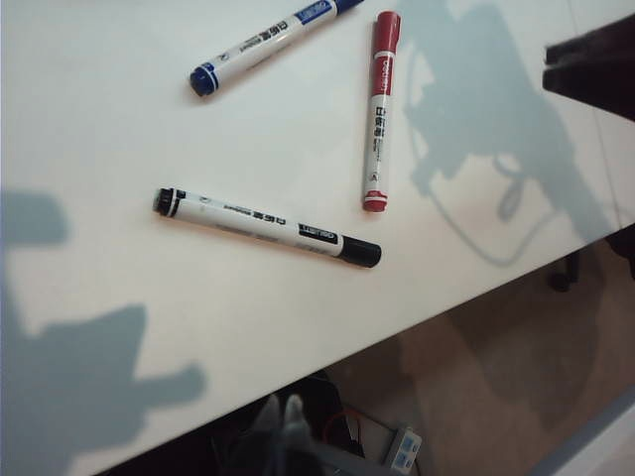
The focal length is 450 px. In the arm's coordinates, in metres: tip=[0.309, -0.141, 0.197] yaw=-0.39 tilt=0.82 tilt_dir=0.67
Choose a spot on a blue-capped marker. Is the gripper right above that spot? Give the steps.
Blue-capped marker: at (254, 50)
Going straight down, the gripper lands at: (159, 358)
Gap right in the image ≈ 0.035 m
Gap up in the image ≈ 0.181 m
Image right, in the arm's axes = (cos(yaw), sin(yaw)) = (cos(-0.39), sin(-0.39)) = (0.925, -0.380)
Image up, in the arm's axes = (-sin(yaw), cos(yaw)) = (0.380, 0.925)
Move = gap right × image right + gap up × image up = 0.035 × (0.925, -0.380) + 0.181 × (0.380, 0.925) = (0.101, 0.154) m
Goal = tip + move = (0.309, -0.141) + (0.101, 0.154) = (0.410, 0.013) m
Length of the move = √(0.101² + 0.154²) = 0.184 m
Lined up (within 0.02 m)? 0.184 ≥ 0.02, so no
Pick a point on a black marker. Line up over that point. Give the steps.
Black marker: at (177, 203)
Going straight down, the gripper lands at: (159, 358)
Gap right in the image ≈ -0.001 m
Gap up in the image ≈ 0.081 m
Image right, in the arm's axes = (cos(yaw), sin(yaw)) = (cos(-0.39), sin(-0.39)) = (0.925, -0.380)
Image up, in the arm's axes = (-sin(yaw), cos(yaw)) = (0.380, 0.925)
Move = gap right × image right + gap up × image up = -0.001 × (0.925, -0.380) + 0.081 × (0.380, 0.925) = (0.030, 0.075) m
Goal = tip + move = (0.309, -0.141) + (0.030, 0.075) = (0.339, -0.066) m
Length of the move = √(0.030² + 0.075²) = 0.081 m
Lined up before the move (within 0.02 m)? 0.081 ≥ 0.02, so no
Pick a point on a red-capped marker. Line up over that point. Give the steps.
Red-capped marker: at (389, 22)
Going straight down, the gripper lands at: (159, 358)
Gap right in the image ≈ 0.131 m
Gap up in the image ≈ 0.232 m
Image right, in the arm's axes = (cos(yaw), sin(yaw)) = (cos(-0.39), sin(-0.39)) = (0.925, -0.380)
Image up, in the arm's axes = (-sin(yaw), cos(yaw)) = (0.380, 0.925)
Move = gap right × image right + gap up × image up = 0.131 × (0.925, -0.380) + 0.232 × (0.380, 0.925) = (0.209, 0.165) m
Goal = tip + move = (0.309, -0.141) + (0.209, 0.165) = (0.518, 0.024) m
Length of the move = √(0.209² + 0.165²) = 0.266 m
Lined up before the move (within 0.02 m)? 0.266 ≥ 0.02, so no
